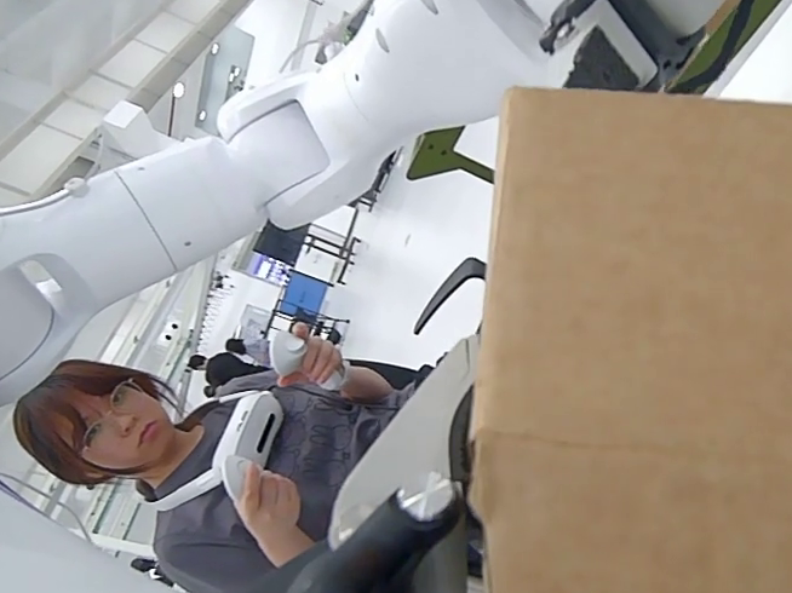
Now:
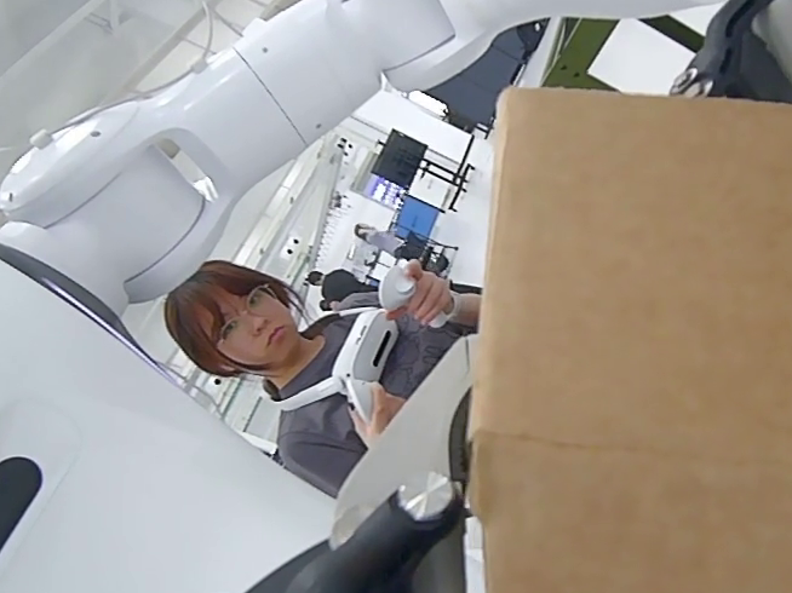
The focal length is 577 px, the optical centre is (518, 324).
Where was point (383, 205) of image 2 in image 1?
[268, 282]
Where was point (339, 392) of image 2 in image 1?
[221, 485]
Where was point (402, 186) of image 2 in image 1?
[287, 263]
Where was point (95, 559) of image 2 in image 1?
out of view
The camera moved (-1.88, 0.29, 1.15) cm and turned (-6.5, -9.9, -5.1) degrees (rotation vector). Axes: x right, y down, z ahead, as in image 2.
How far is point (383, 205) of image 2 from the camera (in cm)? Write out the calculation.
In image 1: (268, 282)
Lens distortion: small
With the camera's turn undone = (268, 282) rotated by (6.5, 9.9, 5.1) degrees = (383, 203)
Parallax in y = 203 − 205 = -2 px, too small to triangulate
Depth by eye ≈ 564.8 cm
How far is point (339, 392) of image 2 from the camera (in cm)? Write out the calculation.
In image 1: (221, 485)
Lens distortion: small
With the camera's turn undone = (221, 485) rotated by (6.5, 9.9, 5.1) degrees = (334, 388)
Parallax in x = 334 − 339 = -5 px, too small to triangulate
Depth by eye ≈ 91.5 cm
